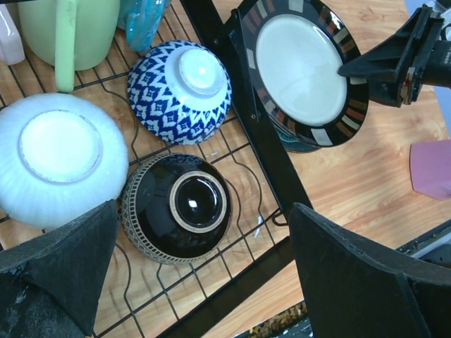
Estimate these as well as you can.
- Splitting the image down the middle and listing items per half, on which half's list, right or left, does the green mug appear?
= left
- If the green mug is the target, is a leftward correction in the camera view the wrong move?
= no
